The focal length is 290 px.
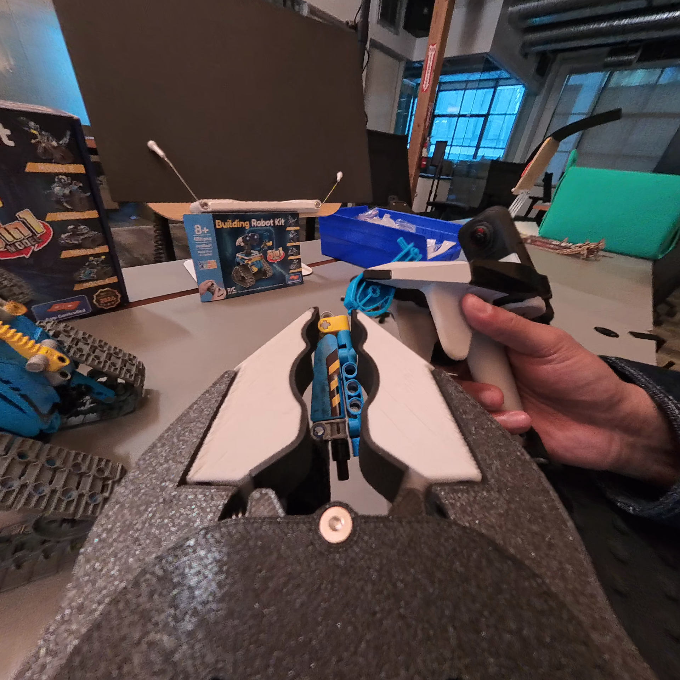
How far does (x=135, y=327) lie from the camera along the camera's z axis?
37.4cm

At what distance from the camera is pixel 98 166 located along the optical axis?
3.607 feet

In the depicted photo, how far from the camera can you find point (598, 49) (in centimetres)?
477.1

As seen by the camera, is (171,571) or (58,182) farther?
(58,182)

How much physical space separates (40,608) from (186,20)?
0.613 metres

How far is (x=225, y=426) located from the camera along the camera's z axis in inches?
2.93

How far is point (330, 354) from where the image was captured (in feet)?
0.422

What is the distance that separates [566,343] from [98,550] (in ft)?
0.736

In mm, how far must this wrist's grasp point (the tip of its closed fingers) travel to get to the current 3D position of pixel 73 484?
171

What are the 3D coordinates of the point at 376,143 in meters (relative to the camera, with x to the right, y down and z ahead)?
(0.184, -0.996, 1.449)

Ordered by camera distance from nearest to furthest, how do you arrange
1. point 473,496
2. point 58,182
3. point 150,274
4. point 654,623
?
point 473,496, point 654,623, point 58,182, point 150,274

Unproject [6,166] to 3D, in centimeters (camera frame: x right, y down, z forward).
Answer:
(-31.9, -16.5, 27.2)

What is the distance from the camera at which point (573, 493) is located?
206 mm

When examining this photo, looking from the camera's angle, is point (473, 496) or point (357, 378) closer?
point (473, 496)

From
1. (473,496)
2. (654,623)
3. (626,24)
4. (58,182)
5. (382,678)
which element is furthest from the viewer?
(626,24)

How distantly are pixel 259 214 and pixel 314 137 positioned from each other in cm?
18.5

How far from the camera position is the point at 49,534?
0.514 feet

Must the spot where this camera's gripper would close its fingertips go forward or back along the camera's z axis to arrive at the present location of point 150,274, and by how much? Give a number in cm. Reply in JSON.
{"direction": "forward", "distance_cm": 37.2}

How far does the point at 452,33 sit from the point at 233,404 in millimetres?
6527

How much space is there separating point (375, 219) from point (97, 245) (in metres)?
0.559

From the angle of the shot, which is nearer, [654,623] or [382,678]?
[382,678]

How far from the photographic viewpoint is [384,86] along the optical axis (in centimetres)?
471.6

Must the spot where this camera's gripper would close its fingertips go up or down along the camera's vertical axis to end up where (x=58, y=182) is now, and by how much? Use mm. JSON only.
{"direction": "up", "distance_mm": 153}

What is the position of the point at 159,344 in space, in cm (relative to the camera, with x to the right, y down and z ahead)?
(-22.0, 0.5, 34.8)

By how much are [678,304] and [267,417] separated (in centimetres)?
429.0

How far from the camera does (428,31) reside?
443.5cm

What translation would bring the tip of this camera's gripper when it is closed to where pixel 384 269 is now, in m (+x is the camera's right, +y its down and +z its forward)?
(0.025, -0.025, 0.008)
